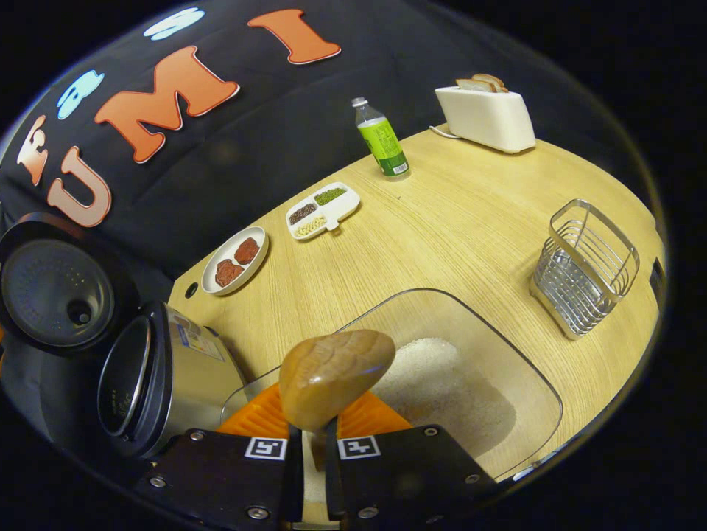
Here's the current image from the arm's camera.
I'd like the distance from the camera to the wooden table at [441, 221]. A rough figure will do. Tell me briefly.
Its depth is about 35 cm.
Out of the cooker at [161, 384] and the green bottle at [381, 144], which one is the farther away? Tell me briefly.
Looks like the green bottle.
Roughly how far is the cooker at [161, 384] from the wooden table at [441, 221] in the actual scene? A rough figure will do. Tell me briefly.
That's roughly 43 cm.
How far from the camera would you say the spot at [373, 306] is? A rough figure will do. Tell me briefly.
Somewhere near 30 cm.
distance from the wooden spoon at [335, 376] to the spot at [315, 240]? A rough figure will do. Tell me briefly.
About 40 cm, straight-line.
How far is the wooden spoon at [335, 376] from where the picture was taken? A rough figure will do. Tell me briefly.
Roughly 8 cm.
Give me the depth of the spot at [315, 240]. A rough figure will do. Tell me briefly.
Around 45 cm.
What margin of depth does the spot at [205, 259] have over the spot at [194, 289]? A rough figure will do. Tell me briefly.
Roughly 10 cm farther from the camera.
